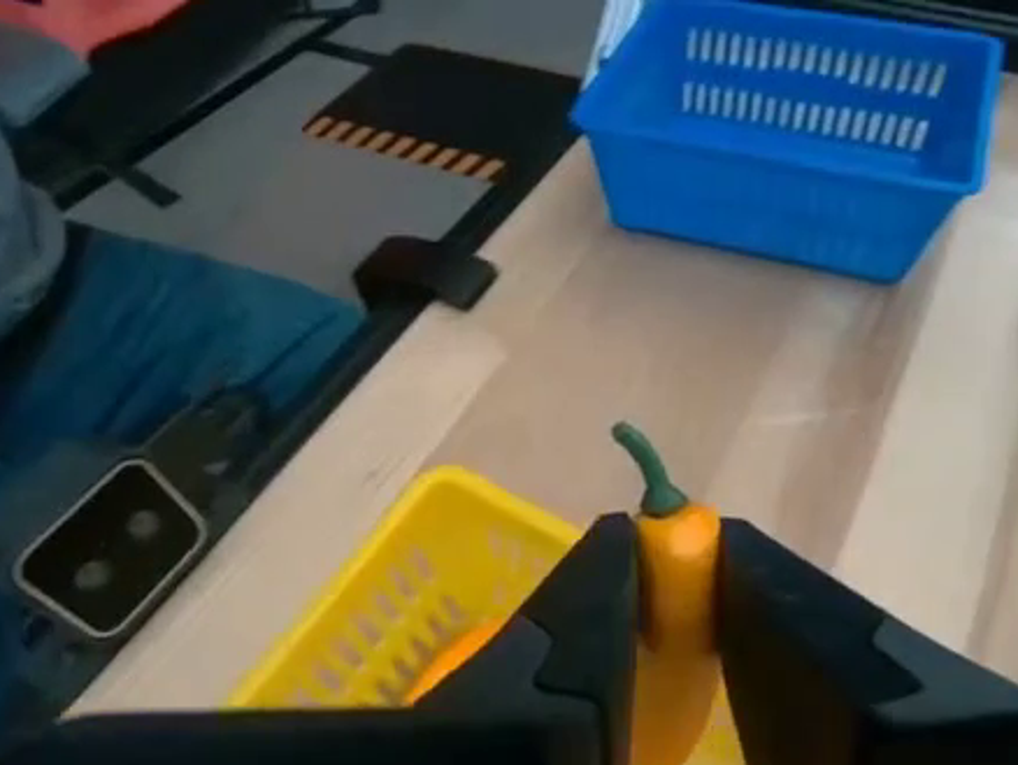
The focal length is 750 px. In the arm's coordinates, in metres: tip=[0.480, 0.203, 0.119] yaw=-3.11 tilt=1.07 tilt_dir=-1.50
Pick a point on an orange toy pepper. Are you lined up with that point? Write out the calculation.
Orange toy pepper: at (675, 554)
Spot straight below the gripper: (674, 550)
Error right in the image ≈ -0.001 m
Error up in the image ≈ -0.007 m
Image right, in the arm's axes = (cos(yaw), sin(yaw)) = (cos(-3.11), sin(-3.11)) = (-1.000, -0.032)
Image up, in the arm's axes = (-sin(yaw), cos(yaw)) = (0.032, -1.000)
Move = error right · image right + error up · image up = -0.001 · (-1.000, -0.032) + (-0.007) · (0.032, -1.000) = (0.001, 0.007) m
Target = tip + move = (0.480, 0.203) + (0.001, 0.007) = (0.481, 0.210) m
Length of the move = √(0.001² + 0.007²) = 0.007 m
Lined up (within 0.02 m)? 0.007 < 0.02, so yes
